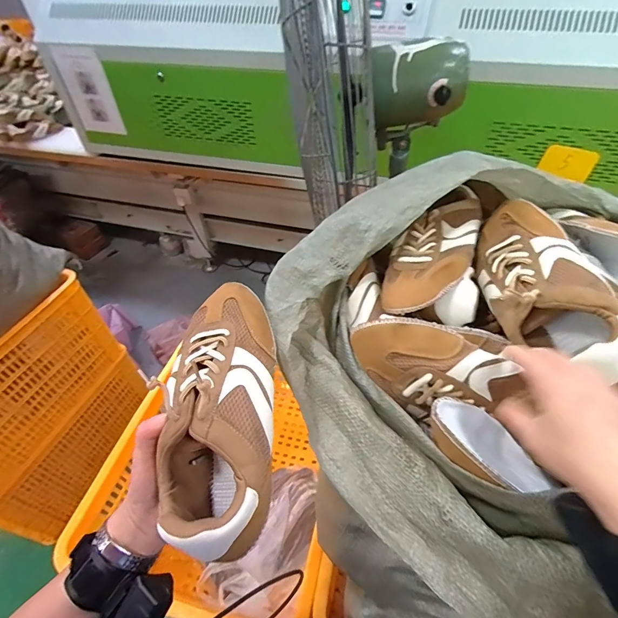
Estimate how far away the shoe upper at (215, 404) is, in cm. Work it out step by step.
Endpoints: (224, 283), (215, 561)
Real size ≈ 26.8 cm
Apparent size = √((224 - 215)² + (561 - 283)²) = 278 px
Focal length ≈ 350 px
Depth = focal length · real size / apparent size = 350 · 26.8 / 278 = 33.7 cm
